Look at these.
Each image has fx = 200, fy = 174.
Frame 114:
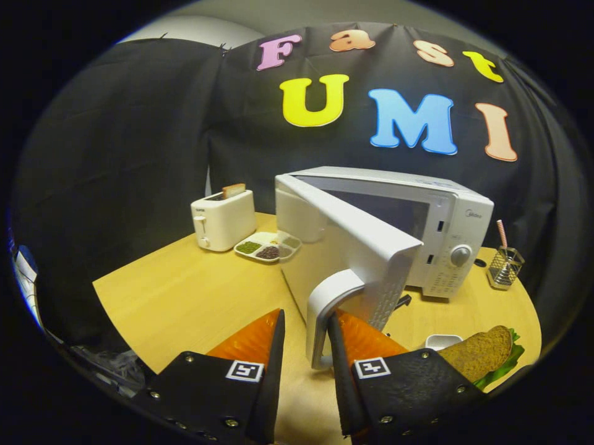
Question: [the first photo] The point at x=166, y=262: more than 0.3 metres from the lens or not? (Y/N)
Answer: Y

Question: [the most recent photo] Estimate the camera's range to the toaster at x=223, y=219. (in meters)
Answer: 0.554 metres from the camera.

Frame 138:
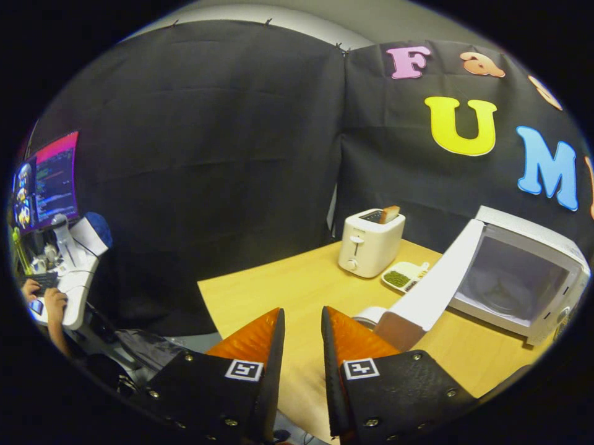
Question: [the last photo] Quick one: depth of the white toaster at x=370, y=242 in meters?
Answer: Estimated at 0.476 metres.

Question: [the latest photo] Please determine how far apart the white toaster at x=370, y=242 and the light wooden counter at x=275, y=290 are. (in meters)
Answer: Around 0.272 metres.

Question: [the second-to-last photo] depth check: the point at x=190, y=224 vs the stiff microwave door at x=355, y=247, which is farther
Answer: The point at x=190, y=224 is deeper.

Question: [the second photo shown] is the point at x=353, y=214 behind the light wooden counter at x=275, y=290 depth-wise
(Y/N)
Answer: Y

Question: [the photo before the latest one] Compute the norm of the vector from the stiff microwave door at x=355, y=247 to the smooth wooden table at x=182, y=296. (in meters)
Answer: roughly 0.415 metres

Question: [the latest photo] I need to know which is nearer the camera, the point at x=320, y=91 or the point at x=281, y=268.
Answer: The point at x=281, y=268, I think.

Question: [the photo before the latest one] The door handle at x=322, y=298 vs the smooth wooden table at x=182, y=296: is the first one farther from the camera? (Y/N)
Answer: N

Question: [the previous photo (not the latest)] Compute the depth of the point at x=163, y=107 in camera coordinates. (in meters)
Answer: Around 0.666 metres.

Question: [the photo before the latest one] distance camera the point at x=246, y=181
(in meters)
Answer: Roughly 0.999 metres from the viewpoint.

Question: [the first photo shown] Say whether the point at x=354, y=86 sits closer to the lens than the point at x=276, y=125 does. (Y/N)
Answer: Y

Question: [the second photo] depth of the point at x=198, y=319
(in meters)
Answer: That's 0.862 metres.

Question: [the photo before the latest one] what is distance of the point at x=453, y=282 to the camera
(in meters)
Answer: The depth is 0.301 metres.

